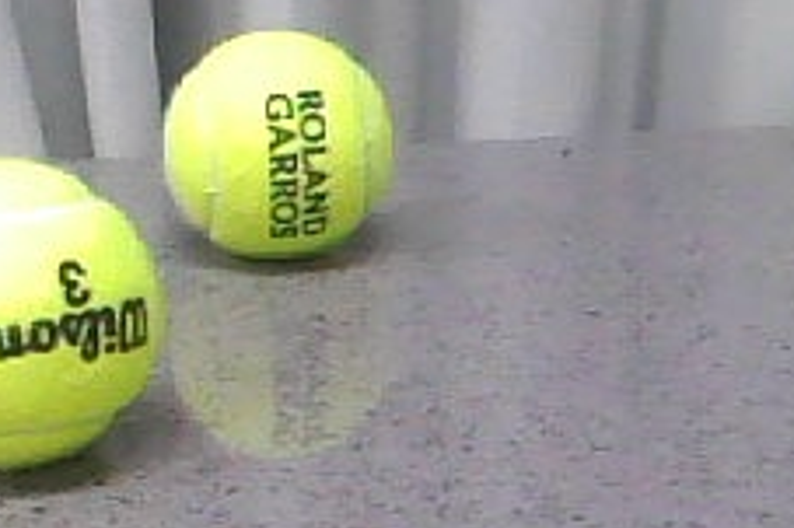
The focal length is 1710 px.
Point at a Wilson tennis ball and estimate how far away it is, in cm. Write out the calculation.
Location: (5, 302)
Opposite edges: (1, 159), (1, 466)
Apparent size = 466 - 159 = 307 px
Physical size: about 6.6 cm
Depth = focal length * physical size / apparent size = 1710 * 6.6 / 307 = 36.8 cm
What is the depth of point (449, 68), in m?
0.652
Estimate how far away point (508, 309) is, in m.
0.468
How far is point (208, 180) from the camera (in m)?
0.494
